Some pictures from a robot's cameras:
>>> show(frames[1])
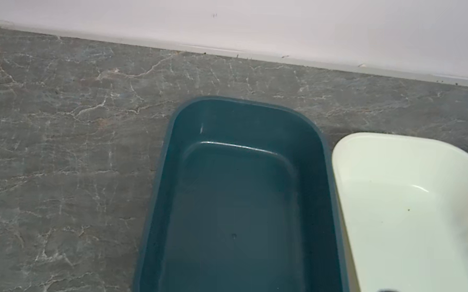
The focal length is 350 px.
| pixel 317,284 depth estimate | 33 cm. |
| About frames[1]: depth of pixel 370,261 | 38 cm. |
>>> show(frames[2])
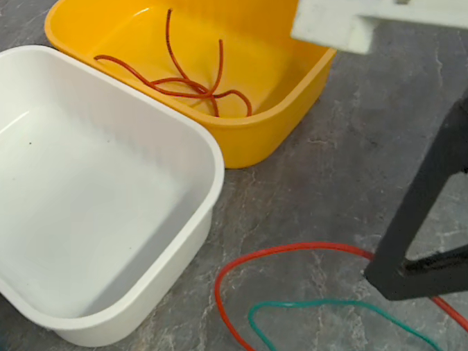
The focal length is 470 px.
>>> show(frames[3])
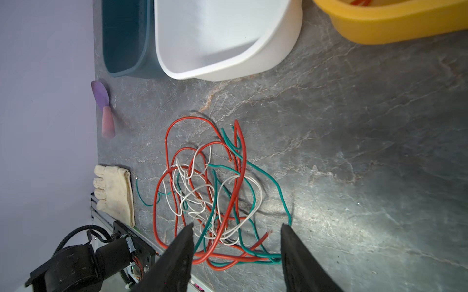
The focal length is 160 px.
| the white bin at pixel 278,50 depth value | 14 cm. |
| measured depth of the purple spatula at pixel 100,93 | 47 cm. |
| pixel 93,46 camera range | 52 cm. |
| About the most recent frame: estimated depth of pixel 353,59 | 14 cm. |
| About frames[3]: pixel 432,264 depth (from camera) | 12 cm. |
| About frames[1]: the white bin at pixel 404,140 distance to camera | 40 cm. |
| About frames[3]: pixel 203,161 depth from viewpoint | 25 cm. |
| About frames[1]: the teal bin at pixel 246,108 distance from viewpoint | 40 cm. |
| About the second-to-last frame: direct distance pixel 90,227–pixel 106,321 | 12 cm. |
